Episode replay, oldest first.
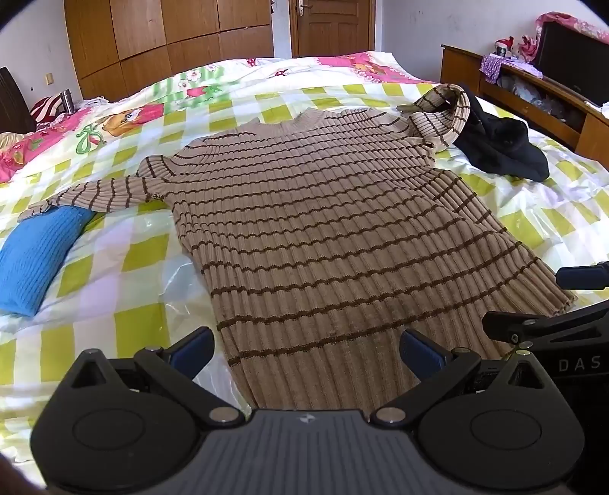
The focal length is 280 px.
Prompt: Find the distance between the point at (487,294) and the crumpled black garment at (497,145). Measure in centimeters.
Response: 29.3 cm

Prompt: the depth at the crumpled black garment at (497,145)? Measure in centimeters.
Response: 35.6 cm

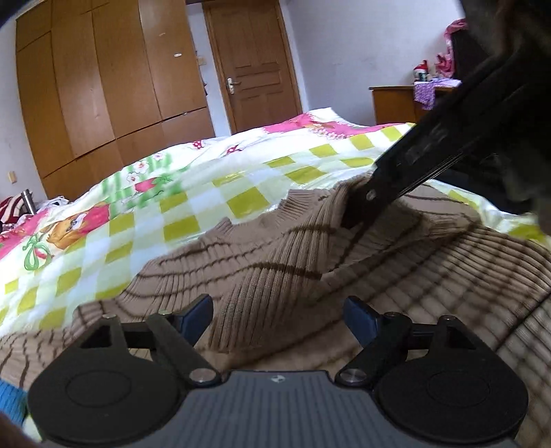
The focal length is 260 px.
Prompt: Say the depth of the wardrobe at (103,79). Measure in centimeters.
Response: 138.7 cm

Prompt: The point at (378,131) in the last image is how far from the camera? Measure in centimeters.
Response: 59.1 cm

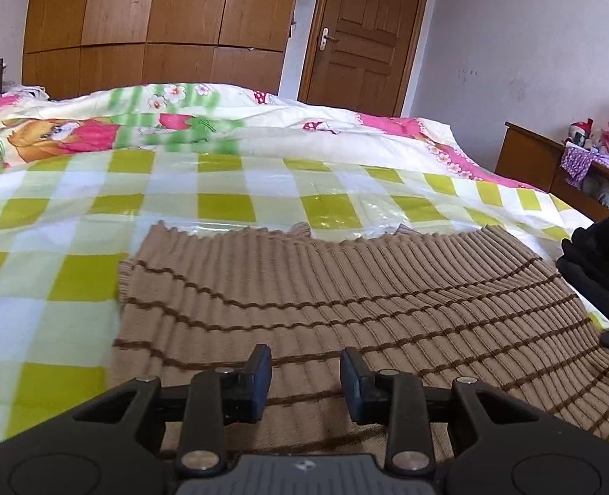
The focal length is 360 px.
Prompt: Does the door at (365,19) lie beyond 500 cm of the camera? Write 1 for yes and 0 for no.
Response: 0

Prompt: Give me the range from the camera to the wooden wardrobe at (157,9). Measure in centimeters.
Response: 156.1 cm

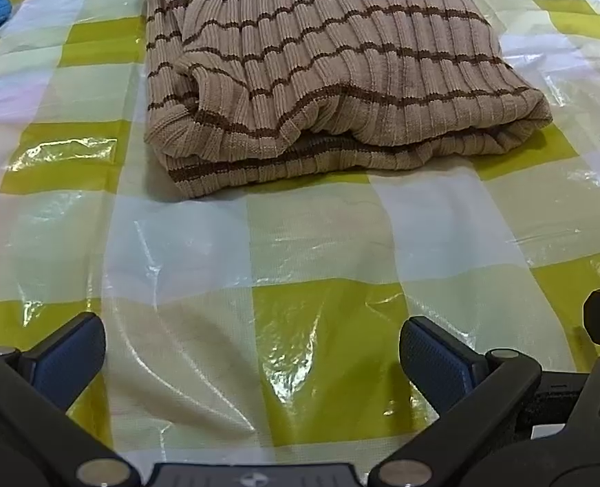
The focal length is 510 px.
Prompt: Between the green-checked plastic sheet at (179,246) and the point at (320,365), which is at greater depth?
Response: the green-checked plastic sheet at (179,246)

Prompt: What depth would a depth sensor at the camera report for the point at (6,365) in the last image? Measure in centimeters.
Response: 8.4 cm

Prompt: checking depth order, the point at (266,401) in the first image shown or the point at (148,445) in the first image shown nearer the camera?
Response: the point at (148,445) in the first image shown

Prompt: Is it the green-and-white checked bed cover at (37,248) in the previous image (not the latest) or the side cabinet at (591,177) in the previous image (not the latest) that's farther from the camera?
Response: the side cabinet

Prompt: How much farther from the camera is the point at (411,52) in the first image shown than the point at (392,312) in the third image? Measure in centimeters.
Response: 169.1 cm

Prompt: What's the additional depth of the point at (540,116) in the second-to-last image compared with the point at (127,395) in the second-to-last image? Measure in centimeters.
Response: 149.7 cm

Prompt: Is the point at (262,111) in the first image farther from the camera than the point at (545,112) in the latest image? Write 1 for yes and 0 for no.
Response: 1

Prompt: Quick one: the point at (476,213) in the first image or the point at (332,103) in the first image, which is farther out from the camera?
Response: the point at (332,103) in the first image

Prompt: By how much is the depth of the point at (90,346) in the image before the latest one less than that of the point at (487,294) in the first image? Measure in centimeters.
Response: 5.9 cm

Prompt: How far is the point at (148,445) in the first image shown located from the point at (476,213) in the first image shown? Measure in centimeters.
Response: 35.1 cm

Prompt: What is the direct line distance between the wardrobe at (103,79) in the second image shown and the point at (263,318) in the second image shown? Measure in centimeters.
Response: 226.7 cm

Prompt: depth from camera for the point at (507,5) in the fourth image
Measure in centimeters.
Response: 31.1 cm

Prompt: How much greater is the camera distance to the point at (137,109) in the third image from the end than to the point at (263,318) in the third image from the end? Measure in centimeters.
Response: 148.3 cm

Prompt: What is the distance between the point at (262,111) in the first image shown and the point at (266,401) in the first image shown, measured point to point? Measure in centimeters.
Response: 54.9 cm

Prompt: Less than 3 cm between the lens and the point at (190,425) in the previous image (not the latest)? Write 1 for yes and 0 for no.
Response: 0

